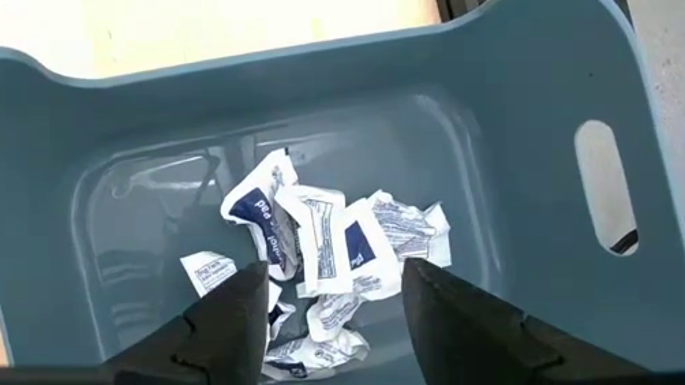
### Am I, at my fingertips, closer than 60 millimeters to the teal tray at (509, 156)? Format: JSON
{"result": false}

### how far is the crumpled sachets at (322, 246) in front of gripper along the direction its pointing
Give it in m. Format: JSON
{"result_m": 0.062}

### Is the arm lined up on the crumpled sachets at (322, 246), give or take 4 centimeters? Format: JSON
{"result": true}

